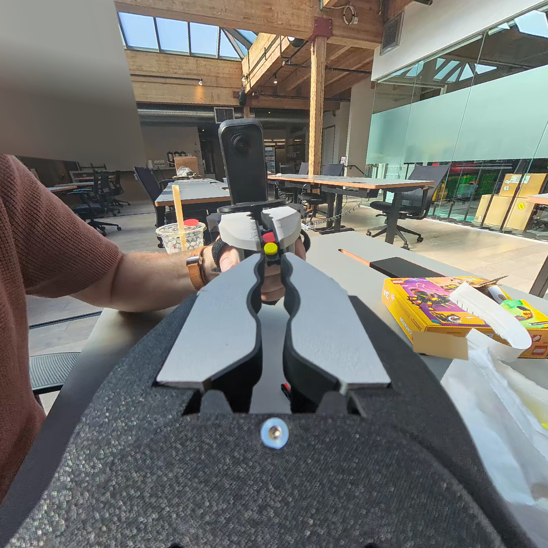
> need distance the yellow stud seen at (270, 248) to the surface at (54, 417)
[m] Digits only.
0.31
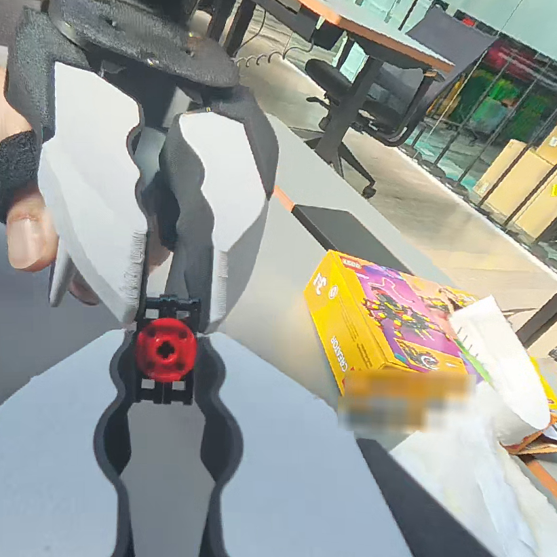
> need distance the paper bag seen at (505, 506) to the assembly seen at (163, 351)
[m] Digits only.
0.17
